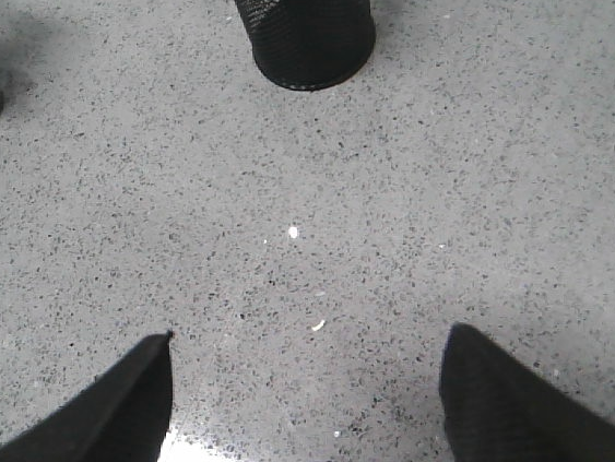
Operator: Tell me how far it is between the surface at x=332, y=284 and the surface at x=257, y=28.
Robot: Straight-line distance, the surface at x=332, y=284 to the surface at x=257, y=28: 15.3 centimetres.
Operator: ok so the surface at x=247, y=57 and the surface at x=304, y=21, which one is further away from the camera in this shot
Robot: Given the surface at x=247, y=57 and the surface at x=304, y=21, the farther one from the lens is the surface at x=247, y=57.
Operator: Could you tell me how far apart the surface at x=247, y=57 and the surface at x=605, y=398 really are?
Robot: The distance from the surface at x=247, y=57 to the surface at x=605, y=398 is 28.7 centimetres.
Operator: i need the depth for the surface at x=332, y=284
Robot: In this image, the depth of the surface at x=332, y=284 is roughly 29.2 centimetres.
Operator: From the camera, how far is the surface at x=605, y=398?
Robot: The depth at the surface at x=605, y=398 is 25.1 centimetres.
